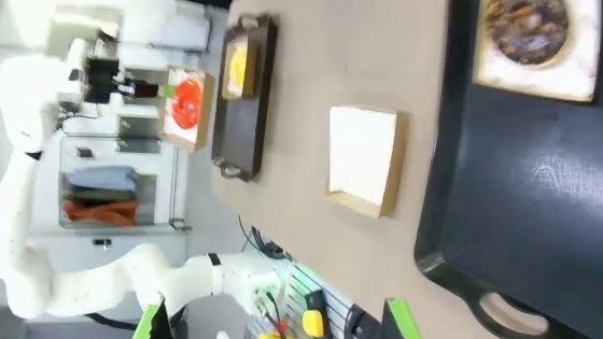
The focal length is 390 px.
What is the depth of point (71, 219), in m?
3.702
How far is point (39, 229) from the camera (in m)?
3.684
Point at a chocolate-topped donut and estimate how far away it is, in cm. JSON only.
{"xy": [527, 4], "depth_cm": 27.6}
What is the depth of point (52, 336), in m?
4.034
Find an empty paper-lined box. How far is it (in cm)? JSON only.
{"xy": [363, 155], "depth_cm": 55.1}
